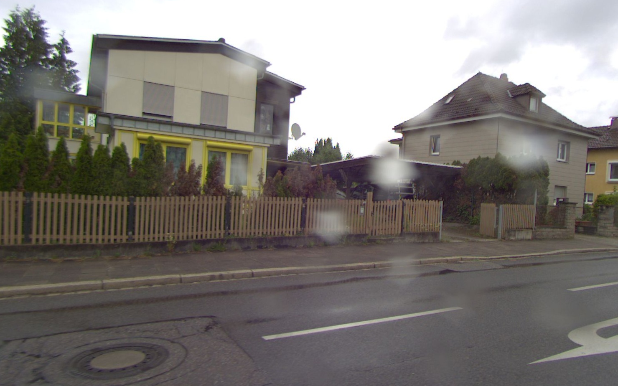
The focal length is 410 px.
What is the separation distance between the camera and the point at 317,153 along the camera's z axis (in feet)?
87.4

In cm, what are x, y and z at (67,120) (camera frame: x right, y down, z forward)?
(-1405, -406, 2458)

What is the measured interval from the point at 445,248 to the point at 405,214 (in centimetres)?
189

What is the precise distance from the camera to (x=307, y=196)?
11330 mm

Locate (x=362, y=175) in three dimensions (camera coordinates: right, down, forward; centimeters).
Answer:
(313, -99, 2378)

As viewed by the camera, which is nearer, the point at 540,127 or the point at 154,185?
the point at 154,185

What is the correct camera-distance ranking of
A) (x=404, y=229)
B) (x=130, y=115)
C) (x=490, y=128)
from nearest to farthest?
(x=404, y=229) → (x=130, y=115) → (x=490, y=128)

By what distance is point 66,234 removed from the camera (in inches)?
331

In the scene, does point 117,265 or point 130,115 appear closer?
point 117,265

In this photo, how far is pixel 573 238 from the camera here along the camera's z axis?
15458mm

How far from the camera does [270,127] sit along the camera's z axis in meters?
22.0

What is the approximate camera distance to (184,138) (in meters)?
16.3

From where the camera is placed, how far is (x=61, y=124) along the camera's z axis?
24489 millimetres

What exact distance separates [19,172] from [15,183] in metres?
0.24

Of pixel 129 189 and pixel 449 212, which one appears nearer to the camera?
pixel 129 189

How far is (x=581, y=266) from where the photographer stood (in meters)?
9.37

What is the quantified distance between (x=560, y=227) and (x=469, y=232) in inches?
173

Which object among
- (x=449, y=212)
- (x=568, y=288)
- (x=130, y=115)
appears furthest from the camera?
(x=449, y=212)

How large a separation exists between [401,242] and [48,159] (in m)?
9.03

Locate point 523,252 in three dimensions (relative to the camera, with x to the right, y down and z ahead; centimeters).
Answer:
(637, 169, 1193)

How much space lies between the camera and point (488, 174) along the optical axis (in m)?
17.3

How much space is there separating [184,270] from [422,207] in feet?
27.0

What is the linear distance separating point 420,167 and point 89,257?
14.6 metres
